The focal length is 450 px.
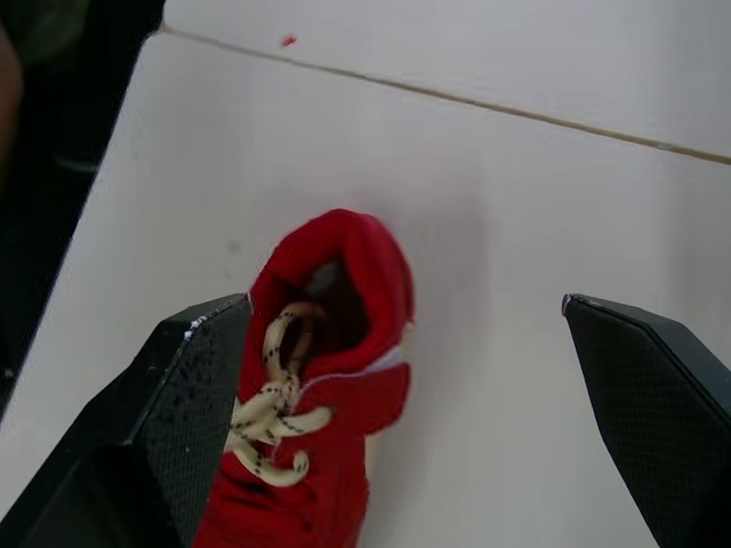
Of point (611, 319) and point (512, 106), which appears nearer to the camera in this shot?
point (611, 319)

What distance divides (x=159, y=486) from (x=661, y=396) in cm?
7.4

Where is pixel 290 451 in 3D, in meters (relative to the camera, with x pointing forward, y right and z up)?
(0.127, -0.022, -0.050)

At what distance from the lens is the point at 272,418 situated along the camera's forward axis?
0.12 m

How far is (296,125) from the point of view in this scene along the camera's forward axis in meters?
0.19

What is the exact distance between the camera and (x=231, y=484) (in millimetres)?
134

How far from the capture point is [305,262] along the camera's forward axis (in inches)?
5.95

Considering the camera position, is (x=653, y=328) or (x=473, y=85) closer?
(x=653, y=328)

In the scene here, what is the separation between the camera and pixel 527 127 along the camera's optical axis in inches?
7.11

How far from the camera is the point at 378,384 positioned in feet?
0.43

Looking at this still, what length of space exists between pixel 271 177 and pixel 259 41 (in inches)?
2.45

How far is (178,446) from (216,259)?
12.5cm

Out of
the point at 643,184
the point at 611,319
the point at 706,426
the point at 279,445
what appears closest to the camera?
the point at 706,426

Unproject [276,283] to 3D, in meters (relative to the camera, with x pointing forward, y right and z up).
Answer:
(0.151, -0.030, -0.003)

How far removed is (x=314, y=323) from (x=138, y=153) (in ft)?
0.38

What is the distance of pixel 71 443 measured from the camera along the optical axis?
57mm

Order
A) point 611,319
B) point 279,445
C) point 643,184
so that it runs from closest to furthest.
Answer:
point 611,319, point 279,445, point 643,184

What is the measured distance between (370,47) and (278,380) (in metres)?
0.14

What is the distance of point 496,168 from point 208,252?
12.0 centimetres

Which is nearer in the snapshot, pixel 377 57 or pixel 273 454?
pixel 273 454

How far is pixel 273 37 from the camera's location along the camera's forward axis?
0.19 m

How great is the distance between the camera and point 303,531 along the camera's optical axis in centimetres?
13.8

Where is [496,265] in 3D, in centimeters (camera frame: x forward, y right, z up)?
(17.2, 4.9, 0.4)
